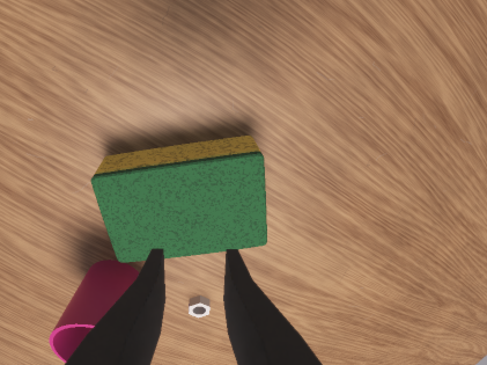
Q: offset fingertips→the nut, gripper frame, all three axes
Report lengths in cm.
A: 0 cm to the right, 13 cm down, 15 cm forward
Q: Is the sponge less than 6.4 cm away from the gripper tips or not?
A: nope
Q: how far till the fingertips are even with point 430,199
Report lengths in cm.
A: ~14 cm
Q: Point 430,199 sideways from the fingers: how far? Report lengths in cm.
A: 22 cm to the right
